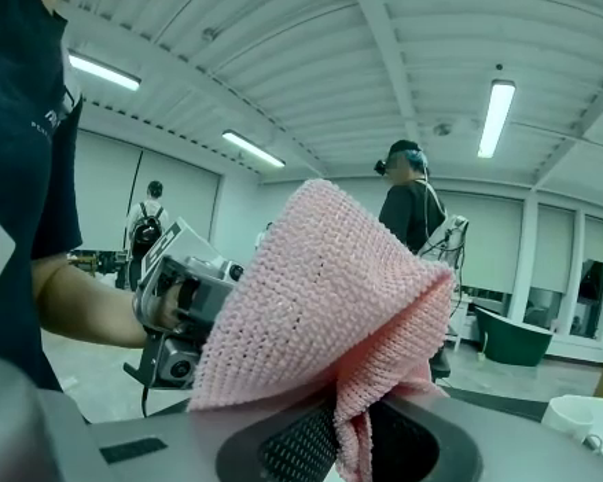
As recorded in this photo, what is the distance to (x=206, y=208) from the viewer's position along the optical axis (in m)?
4.016

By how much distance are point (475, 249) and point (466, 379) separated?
80.00 inches

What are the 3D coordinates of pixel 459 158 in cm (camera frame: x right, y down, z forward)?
(218.8, -130.4, 238.7)

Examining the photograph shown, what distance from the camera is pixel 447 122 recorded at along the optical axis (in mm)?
1670

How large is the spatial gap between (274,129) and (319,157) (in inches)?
40.07

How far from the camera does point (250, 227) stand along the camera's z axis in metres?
4.656

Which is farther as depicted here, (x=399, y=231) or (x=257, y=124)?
(x=257, y=124)

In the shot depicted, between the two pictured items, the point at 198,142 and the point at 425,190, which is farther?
the point at 198,142

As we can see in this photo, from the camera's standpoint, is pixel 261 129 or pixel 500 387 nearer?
pixel 500 387

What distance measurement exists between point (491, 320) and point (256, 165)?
483.2 cm

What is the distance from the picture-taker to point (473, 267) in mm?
2473

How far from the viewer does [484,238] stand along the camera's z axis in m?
2.411

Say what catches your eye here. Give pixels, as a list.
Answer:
- pink cloth (326, 290)

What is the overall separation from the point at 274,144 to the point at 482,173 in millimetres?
3164

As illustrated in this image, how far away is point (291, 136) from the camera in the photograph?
3.106m

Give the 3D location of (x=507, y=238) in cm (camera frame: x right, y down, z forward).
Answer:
(309.6, -17.2, 219.5)

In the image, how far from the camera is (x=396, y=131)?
237.9 cm

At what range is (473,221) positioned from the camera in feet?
8.310
